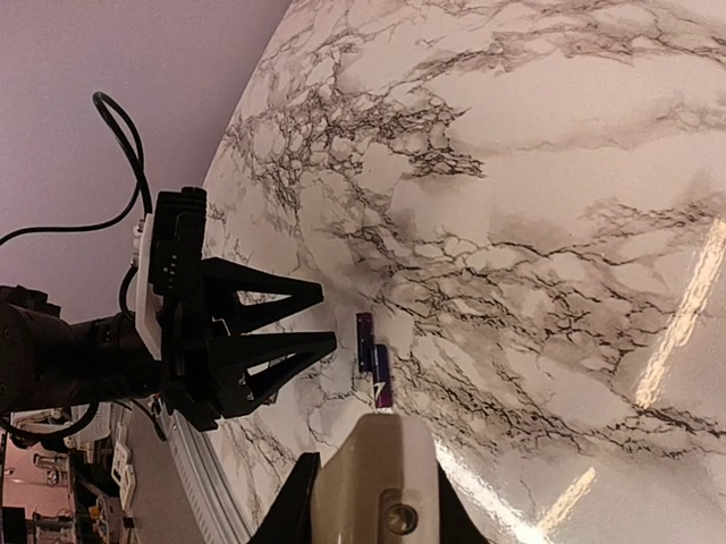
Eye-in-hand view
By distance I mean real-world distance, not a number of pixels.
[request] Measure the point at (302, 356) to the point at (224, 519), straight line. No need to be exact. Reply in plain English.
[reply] Roughly 12 inches.
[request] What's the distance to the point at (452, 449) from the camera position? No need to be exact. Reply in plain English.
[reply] Close to 8 inches.
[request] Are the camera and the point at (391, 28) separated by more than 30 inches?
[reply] no
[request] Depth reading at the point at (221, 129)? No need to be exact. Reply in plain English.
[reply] Roughly 27 inches from the viewpoint.
